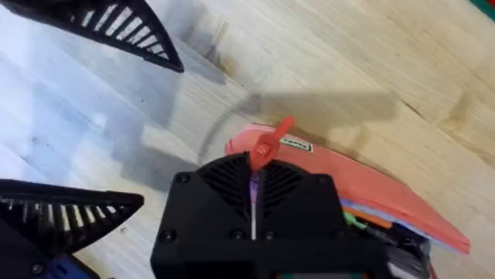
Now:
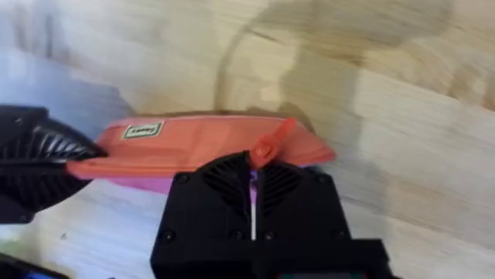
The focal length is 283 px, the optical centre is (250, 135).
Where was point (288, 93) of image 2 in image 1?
[417, 164]
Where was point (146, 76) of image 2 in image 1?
[294, 105]
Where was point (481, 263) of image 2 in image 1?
out of view
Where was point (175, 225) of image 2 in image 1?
on the gripper
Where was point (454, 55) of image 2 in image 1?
out of view
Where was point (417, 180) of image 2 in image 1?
out of view
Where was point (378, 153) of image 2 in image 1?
[478, 245]
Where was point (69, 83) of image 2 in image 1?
[217, 86]
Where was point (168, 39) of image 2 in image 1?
[329, 82]
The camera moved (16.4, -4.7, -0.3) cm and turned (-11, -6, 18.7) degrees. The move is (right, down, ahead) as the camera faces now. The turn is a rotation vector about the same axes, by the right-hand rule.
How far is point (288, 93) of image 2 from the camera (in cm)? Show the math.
In image 1: (417, 164)
Lens distortion: small
With the camera's turn undone = (417, 164) rotated by (11, 6, -18.7) degrees = (454, 45)
Shift in x = 454 - 288 = 166 px
Pixels from centre = 454 - 250 = 204 px
Depth = (focal length * move right - pixels from centre * move ahead) / shift = (283 * 16.4 - 204 * (-0.3)) / 166 = (4641.2 - (-61.2)) / 166 = 4702.4 / 166 = 28.3 cm
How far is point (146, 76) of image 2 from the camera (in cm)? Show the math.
In image 1: (294, 105)
Lens distortion: small
With the camera's turn undone = (294, 105) rotated by (11, 6, -18.7) degrees = (305, 29)
Shift in x = 305 - 146 = 159 px
Pixels from centre = 305 - 250 = 55 px
Depth = (focal length * move right - pixels from centre * move ahead) / shift = (283 * 16.4 - 55 * (-0.3)) / 159 = (4641.2 - (-16.5)) / 159 = 4657.7 / 159 = 29.3 cm
